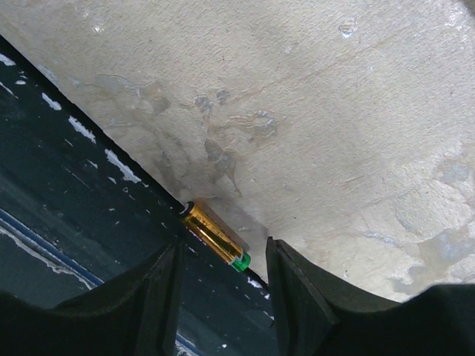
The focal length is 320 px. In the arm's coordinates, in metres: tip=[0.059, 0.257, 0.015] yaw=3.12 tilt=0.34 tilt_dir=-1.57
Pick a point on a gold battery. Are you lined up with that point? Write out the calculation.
Gold battery: pixel (199, 222)
Spot straight below the gripper: (226, 235)
Offset right in the image ≈ -0.012 m
Offset up in the image ≈ 0.009 m
Image right, in the arm's axes = (cos(yaw), sin(yaw)) = (cos(3.12), sin(3.12)) = (-1.000, 0.022)
Image up, in the arm's axes = (-sin(yaw), cos(yaw)) = (-0.022, -1.000)
Move = offset right * image right + offset up * image up = -0.012 * (-1.000, 0.022) + 0.009 * (-0.022, -1.000) = (0.012, -0.009) m
Target = tip + move = (0.059, 0.257) + (0.012, -0.009) = (0.071, 0.248) m
Distance to move = sqrt(0.012^2 + (-0.009)^2) = 0.015 m
Lined up (within 0.02 m)? 0.015 < 0.02, so yes
